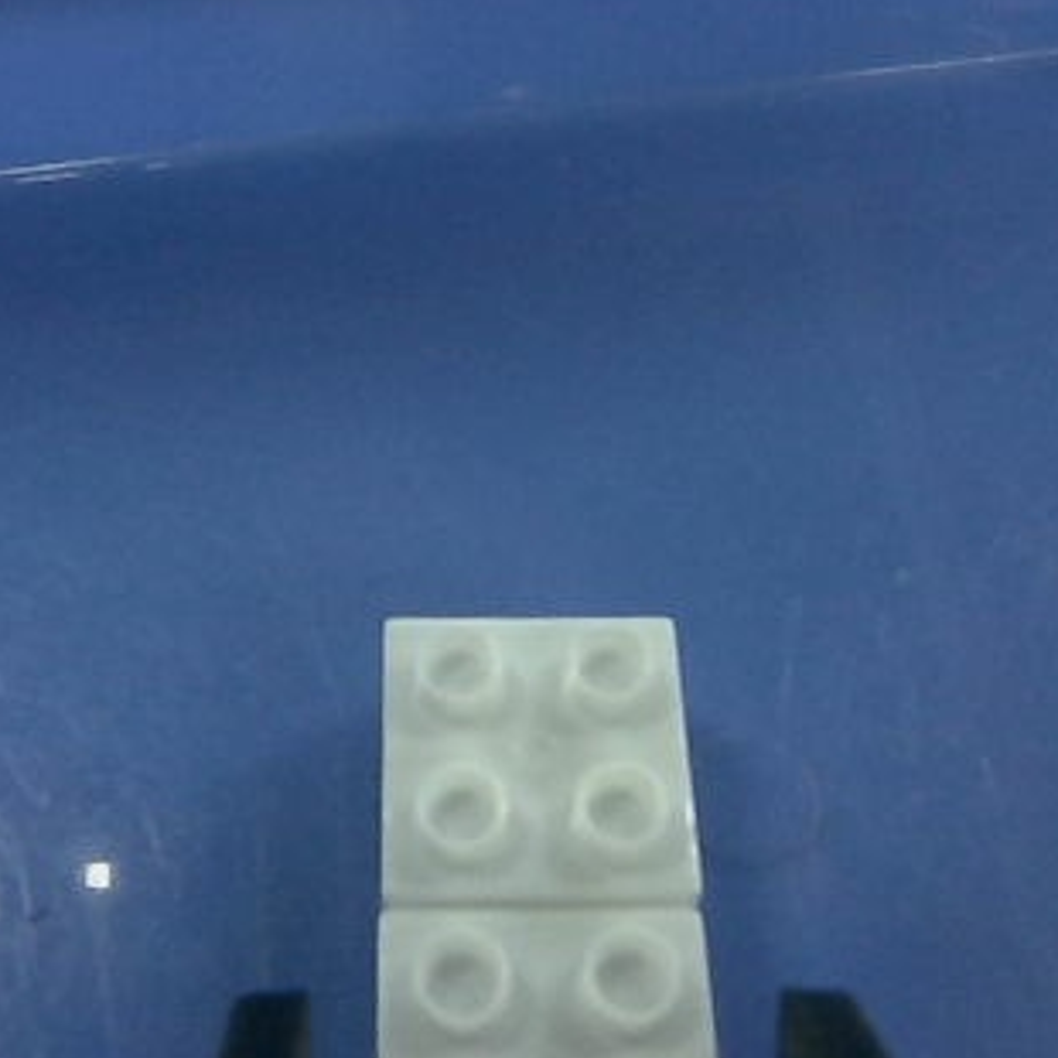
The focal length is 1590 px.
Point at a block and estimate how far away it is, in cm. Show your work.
Position in the image: (537, 783)
Edges: (383, 761), (687, 761)
Size in the image = 687 - 383 = 304 px
Physical size ≈ 3.2 cm
Distance = focal length * physical size / size in the image = 1590 * 3.2 / 304 = 16.7 cm
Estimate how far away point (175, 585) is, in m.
0.20
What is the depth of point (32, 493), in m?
0.21
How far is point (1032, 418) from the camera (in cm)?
21.5
